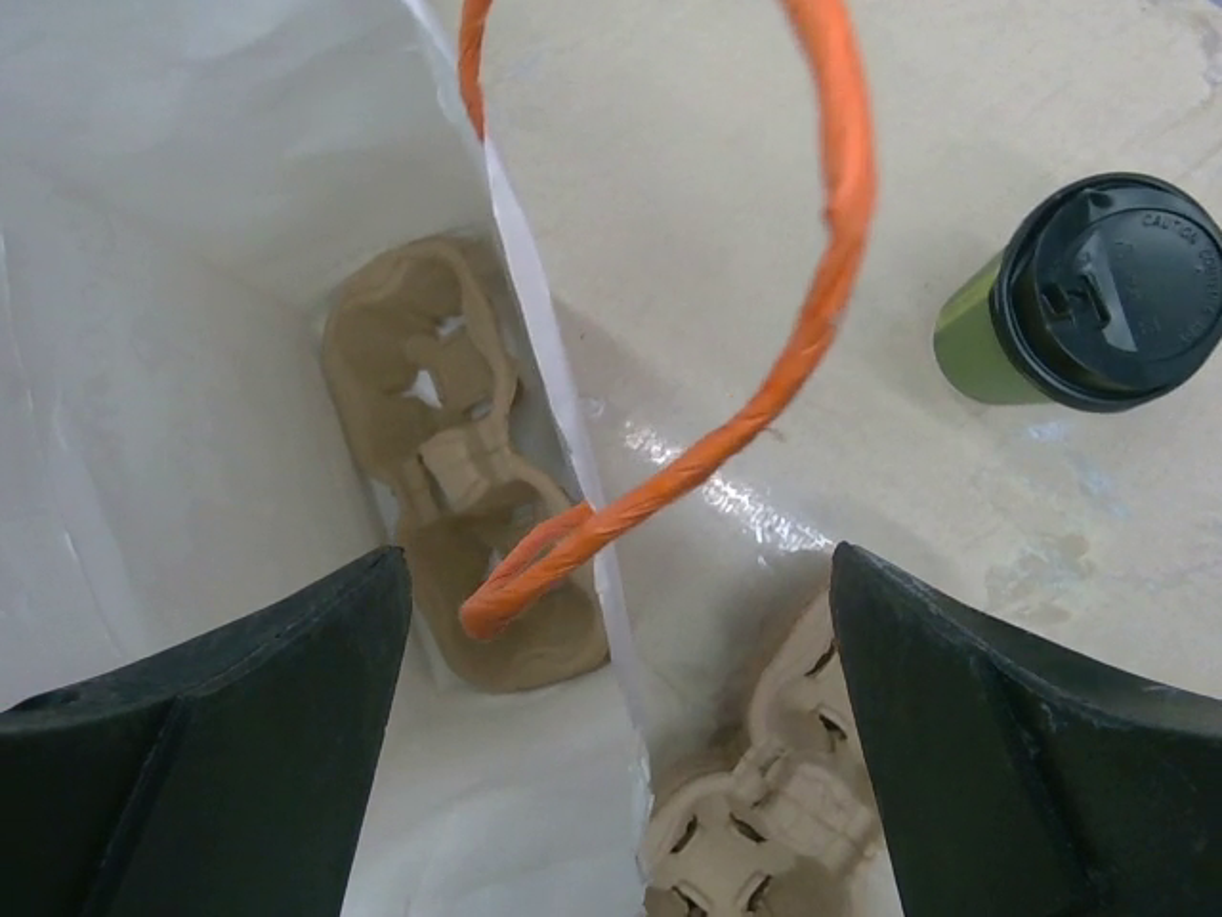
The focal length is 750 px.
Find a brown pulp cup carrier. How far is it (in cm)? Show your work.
Pixel: (413, 314)
Edge pixels: (391, 251), (524, 688)
Size in the image = sqrt((524 - 391)^2 + (688 - 251)^2) = 457 px
Physical size: about 21.3 cm
Depth = focal length * physical size / size in the image = 750 * 21.3 / 457 = 35.0 cm
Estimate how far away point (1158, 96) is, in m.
0.401
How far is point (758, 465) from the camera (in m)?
0.397
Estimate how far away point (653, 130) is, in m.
0.405
